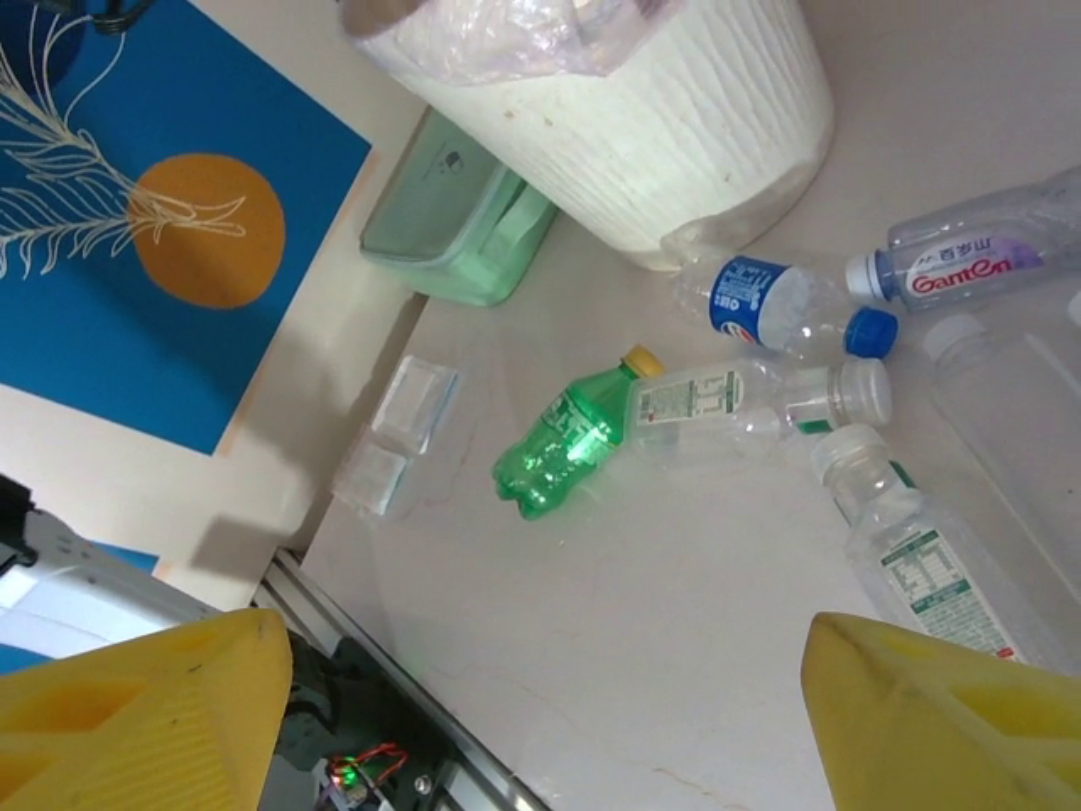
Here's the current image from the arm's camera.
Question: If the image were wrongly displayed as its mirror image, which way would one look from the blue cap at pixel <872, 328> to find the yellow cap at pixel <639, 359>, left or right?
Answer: Right

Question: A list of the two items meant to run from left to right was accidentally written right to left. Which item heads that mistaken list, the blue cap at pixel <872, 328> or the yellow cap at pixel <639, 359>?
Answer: The blue cap

